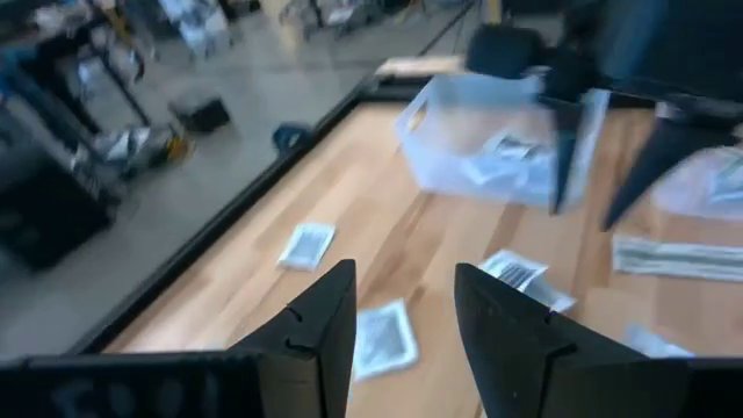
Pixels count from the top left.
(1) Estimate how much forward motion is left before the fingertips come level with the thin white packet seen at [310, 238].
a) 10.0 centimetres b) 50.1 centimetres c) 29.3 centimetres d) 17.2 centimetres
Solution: c
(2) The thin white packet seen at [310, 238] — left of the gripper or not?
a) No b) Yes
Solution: b
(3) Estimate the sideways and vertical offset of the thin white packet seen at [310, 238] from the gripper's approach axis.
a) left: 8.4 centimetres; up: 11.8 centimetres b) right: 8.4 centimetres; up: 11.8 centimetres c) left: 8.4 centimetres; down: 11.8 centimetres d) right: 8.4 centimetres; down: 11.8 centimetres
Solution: c
